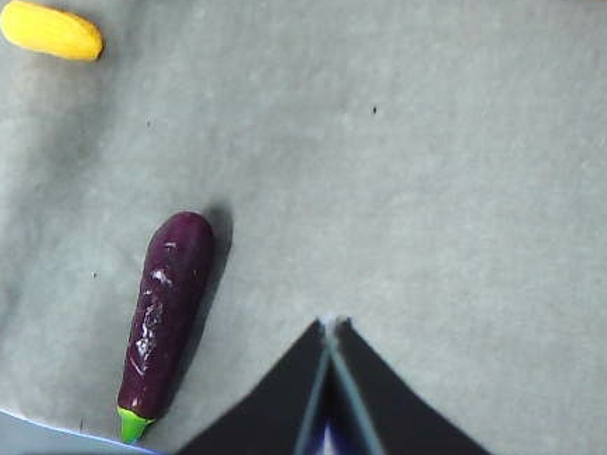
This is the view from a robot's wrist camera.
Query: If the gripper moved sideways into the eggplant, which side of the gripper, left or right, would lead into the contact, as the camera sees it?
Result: left
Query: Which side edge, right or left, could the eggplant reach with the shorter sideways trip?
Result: left
